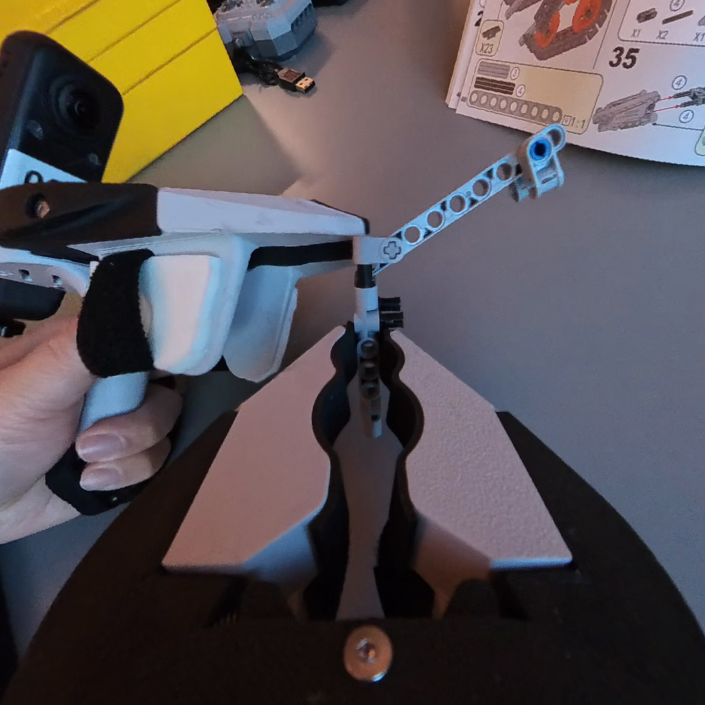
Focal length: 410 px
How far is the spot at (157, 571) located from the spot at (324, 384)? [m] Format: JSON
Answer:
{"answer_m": 0.052}
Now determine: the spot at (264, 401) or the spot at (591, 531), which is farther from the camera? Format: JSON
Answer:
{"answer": "spot at (264, 401)"}
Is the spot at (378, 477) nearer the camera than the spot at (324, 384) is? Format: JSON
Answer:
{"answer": false}
